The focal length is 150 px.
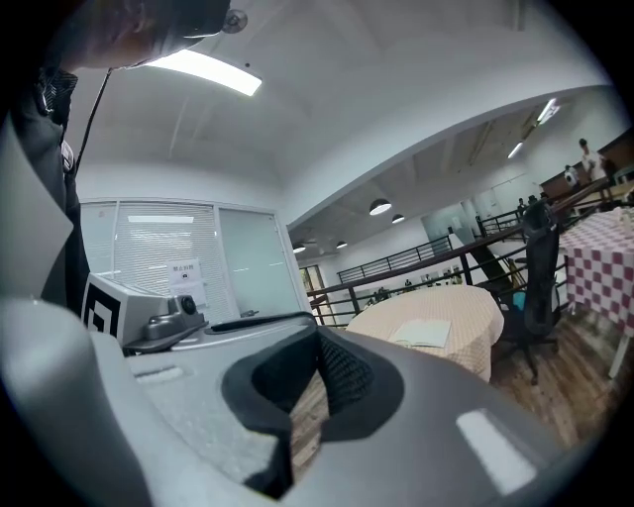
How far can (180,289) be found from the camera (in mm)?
1275
